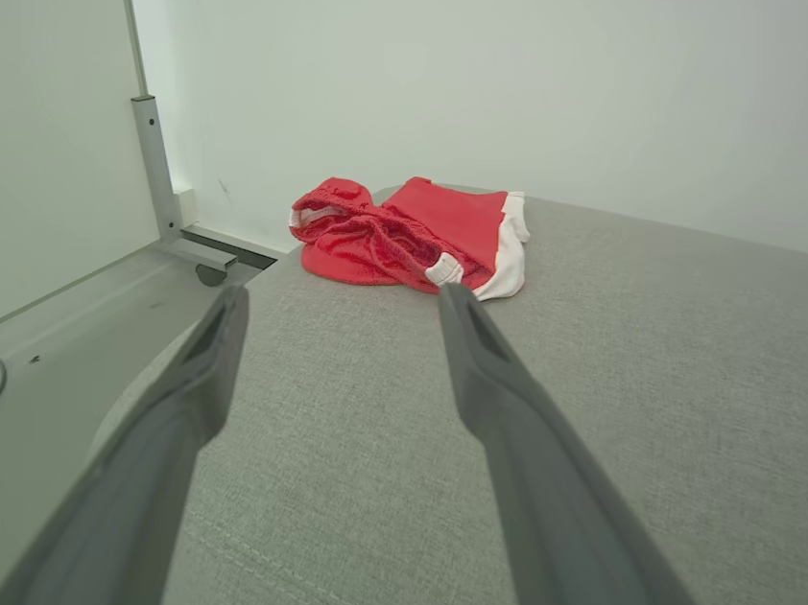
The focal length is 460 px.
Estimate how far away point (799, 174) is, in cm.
52.9
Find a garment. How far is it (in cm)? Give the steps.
Pixel: (361, 254)
Endpoints: (291, 218), (523, 247)
Span in pixels = √((523 − 291)² + (247 − 218)²) = 234 px
Real span ≈ 20.4 cm
Depth = focal length × real span / span in pixels = 460 × 20.4 / 234 = 40.1 cm
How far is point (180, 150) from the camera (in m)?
1.006
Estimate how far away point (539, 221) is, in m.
0.458
